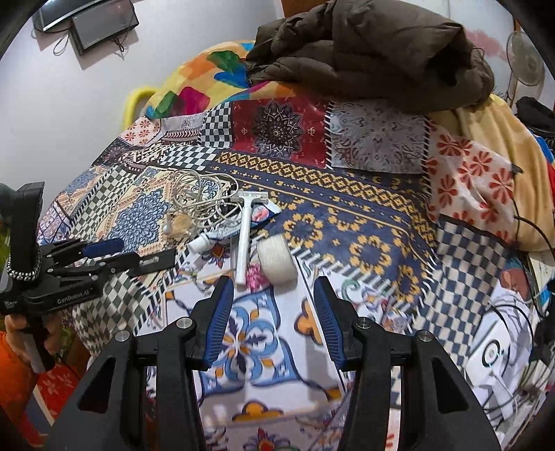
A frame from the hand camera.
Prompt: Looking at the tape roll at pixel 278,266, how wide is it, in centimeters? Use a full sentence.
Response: The width across the tape roll at pixel 278,266 works out to 2.5 centimeters.

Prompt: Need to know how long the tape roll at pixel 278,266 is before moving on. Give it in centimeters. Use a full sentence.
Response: The real-world length of the tape roll at pixel 278,266 comes to approximately 3.9 centimeters.

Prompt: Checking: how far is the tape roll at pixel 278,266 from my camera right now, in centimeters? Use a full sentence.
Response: The camera sees the tape roll at pixel 278,266 at a depth of 16.3 centimeters.

